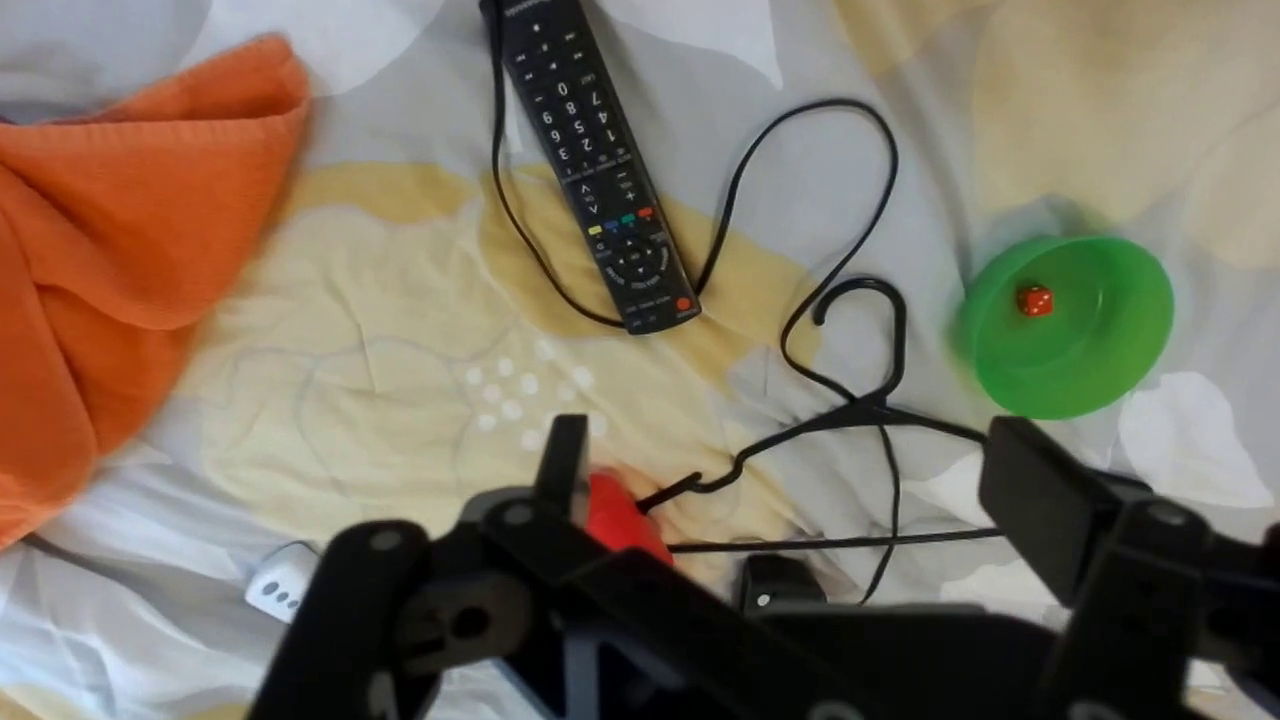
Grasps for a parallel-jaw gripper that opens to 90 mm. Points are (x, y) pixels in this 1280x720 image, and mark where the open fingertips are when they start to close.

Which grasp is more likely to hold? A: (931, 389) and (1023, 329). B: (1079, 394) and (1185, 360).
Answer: A

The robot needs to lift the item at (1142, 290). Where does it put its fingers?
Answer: [[1067, 326], [1178, 282]]

